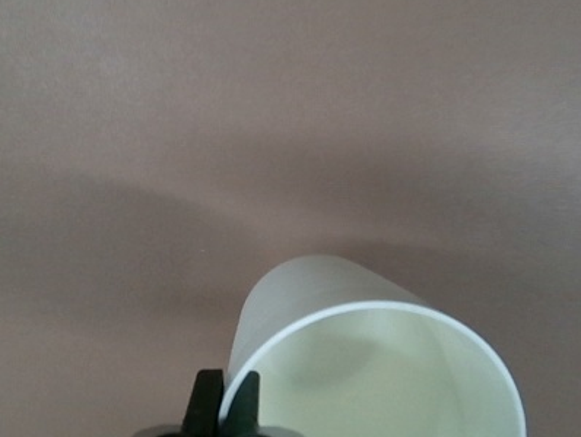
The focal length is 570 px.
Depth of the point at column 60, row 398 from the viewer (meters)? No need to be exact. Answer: Around 0.29 meters
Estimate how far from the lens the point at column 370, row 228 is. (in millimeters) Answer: Around 289 millimeters
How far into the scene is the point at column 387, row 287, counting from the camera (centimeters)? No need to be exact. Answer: Around 21 centimeters
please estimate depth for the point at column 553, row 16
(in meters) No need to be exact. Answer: Around 0.28 meters
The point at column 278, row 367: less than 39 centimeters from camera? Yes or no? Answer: Yes
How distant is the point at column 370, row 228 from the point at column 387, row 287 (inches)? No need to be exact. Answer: Around 3 inches
